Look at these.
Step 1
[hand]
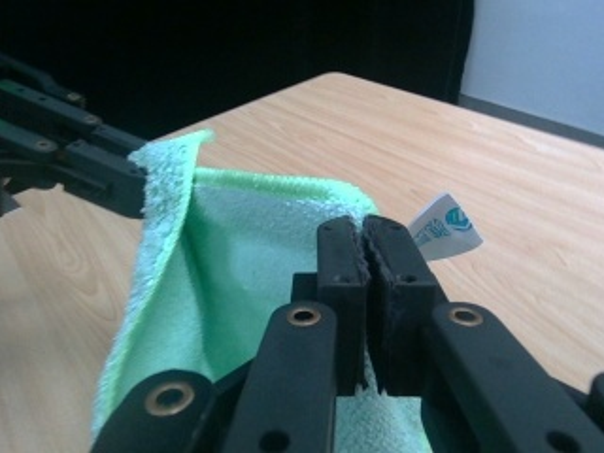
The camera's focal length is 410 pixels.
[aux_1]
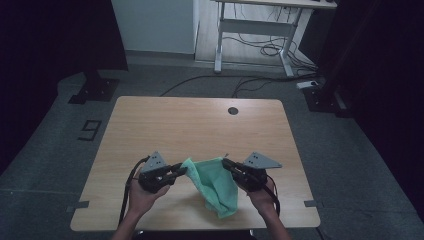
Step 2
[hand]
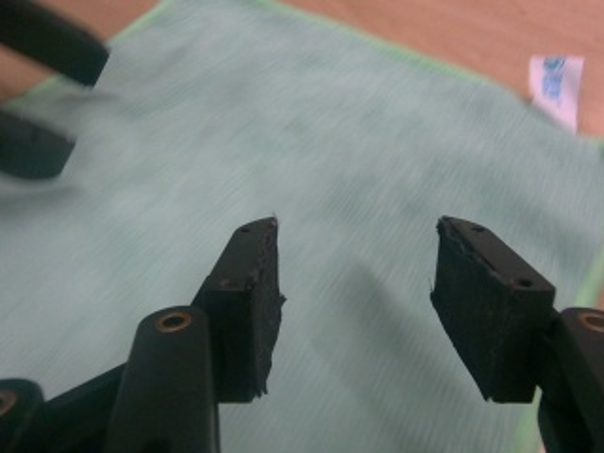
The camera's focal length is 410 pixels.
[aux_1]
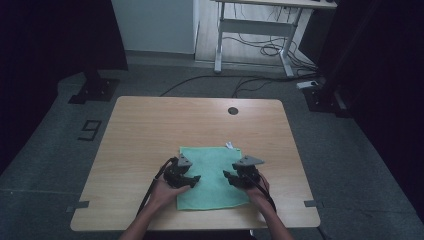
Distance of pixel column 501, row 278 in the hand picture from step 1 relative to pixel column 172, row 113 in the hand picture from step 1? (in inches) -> Around 38.8 inches.
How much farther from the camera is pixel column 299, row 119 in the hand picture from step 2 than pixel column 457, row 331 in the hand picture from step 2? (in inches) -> Depth difference is 3.9 inches.
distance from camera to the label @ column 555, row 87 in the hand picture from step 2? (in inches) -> I'd estimate 7.2 inches.
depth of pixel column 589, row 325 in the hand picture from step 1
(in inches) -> It's about 10.8 inches away.
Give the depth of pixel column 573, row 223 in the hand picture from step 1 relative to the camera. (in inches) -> It's 14.0 inches away.
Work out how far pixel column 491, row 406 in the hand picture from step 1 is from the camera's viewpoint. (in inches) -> It's about 1.9 inches away.
